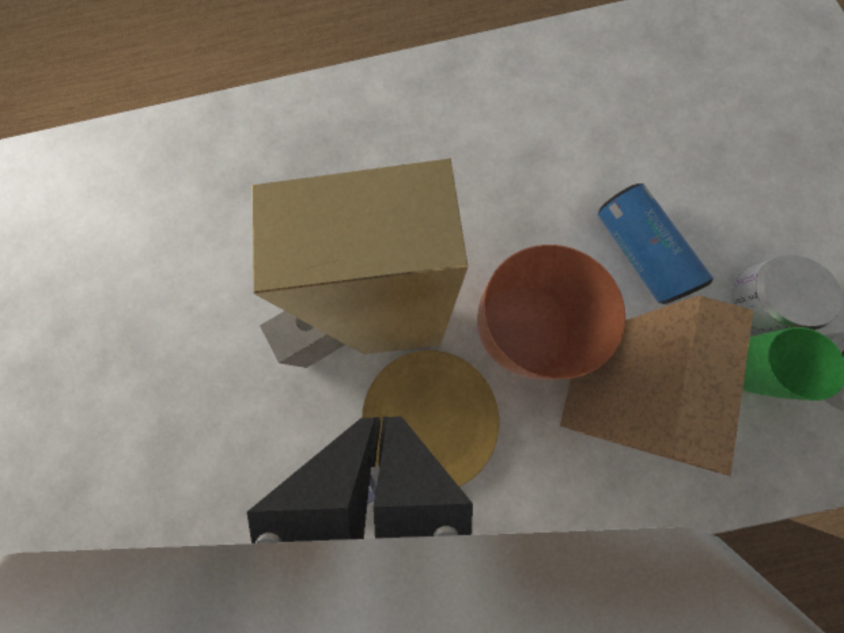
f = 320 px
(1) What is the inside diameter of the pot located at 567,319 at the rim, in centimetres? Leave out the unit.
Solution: 12.2
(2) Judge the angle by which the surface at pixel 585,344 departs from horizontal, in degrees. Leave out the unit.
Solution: 81
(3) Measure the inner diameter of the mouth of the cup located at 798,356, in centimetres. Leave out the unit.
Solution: 6.8
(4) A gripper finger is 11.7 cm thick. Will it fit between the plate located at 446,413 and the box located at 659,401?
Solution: no
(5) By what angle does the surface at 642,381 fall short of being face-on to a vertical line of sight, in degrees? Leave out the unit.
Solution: 90
